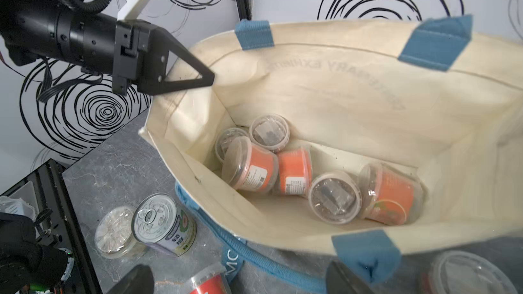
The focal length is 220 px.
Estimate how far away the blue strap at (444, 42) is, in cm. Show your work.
True size ≈ 4.0 cm
Endpoints: (417, 27), (461, 52)
Size in the image = √((461 − 417)² + (52 − 27)²) = 51 px
Depth = focal length × true size ÷ size in the image = 220 × 4.0 ÷ 51 = 17.3 cm
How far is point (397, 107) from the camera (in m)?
0.251
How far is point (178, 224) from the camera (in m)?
0.331
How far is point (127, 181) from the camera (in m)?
0.489
